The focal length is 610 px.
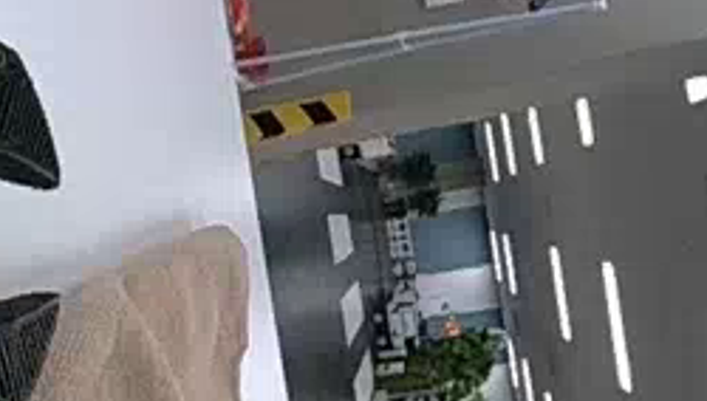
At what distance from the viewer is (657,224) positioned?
4931 mm

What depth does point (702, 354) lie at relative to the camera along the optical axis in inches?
174.20

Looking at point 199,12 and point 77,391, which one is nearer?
point 77,391

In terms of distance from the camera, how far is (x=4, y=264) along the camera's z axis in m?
0.240

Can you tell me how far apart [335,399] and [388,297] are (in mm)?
6237

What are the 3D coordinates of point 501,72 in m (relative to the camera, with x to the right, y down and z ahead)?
(0.471, -0.414, 2.101)

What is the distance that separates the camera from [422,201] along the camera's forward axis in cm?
1234.0

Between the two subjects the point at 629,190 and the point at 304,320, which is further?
the point at 629,190

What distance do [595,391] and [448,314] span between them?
4.681 m

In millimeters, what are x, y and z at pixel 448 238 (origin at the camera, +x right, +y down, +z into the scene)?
(1771, 751, 12114)

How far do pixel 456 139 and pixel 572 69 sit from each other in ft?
33.762

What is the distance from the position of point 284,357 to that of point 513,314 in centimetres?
828.6

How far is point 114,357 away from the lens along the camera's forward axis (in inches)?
10.44

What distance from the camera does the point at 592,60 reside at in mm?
2070

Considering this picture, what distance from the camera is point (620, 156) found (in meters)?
5.513

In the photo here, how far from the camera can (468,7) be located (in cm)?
212.1

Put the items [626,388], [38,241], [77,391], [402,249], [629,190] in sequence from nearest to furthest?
[77,391], [38,241], [629,190], [626,388], [402,249]

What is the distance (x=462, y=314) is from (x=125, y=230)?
1200.1 cm

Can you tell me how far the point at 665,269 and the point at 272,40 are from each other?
3.899 metres

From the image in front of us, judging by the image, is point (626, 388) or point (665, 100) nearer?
point (665, 100)

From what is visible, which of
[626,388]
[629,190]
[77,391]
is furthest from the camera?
[626,388]

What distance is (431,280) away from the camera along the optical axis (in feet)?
39.562

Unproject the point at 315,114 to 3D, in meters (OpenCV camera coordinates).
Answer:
(-0.141, -0.301, 2.179)
